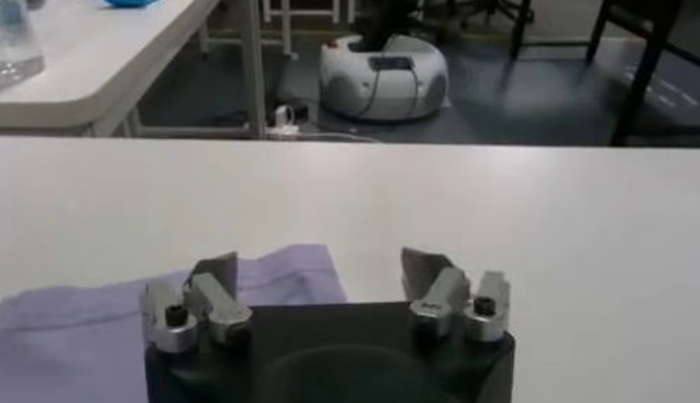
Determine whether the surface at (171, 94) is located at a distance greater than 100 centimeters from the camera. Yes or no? Yes
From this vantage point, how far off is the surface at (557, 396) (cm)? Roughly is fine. Roughly 18 centimeters.
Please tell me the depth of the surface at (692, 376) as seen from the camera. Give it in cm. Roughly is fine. Roughly 19 centimeters from the viewpoint.
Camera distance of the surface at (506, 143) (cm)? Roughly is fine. Looks like 201 centimeters.
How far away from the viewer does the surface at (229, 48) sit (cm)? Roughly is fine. It's 291 centimeters away.
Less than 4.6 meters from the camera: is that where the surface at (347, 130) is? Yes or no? Yes
